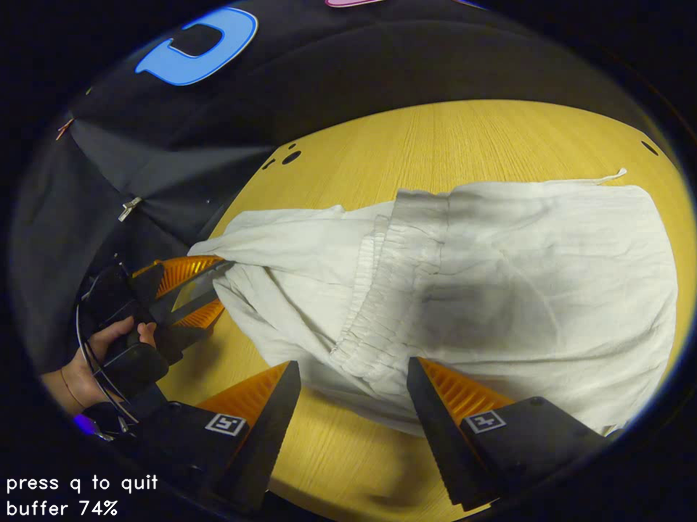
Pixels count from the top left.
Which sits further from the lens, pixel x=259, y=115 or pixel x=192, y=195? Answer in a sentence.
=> The more distant is pixel x=192, y=195.
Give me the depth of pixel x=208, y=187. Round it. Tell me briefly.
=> Looks like 23 inches.
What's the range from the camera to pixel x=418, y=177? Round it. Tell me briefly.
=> Estimated at 10 inches.
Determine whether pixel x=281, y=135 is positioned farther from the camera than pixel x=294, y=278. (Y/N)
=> Y
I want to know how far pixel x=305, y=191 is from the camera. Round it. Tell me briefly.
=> Roughly 14 inches from the viewpoint.
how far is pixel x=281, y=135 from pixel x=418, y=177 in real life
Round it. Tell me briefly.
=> Just about 18 inches.
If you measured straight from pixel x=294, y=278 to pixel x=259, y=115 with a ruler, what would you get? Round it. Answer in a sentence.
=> It's about 19 inches.
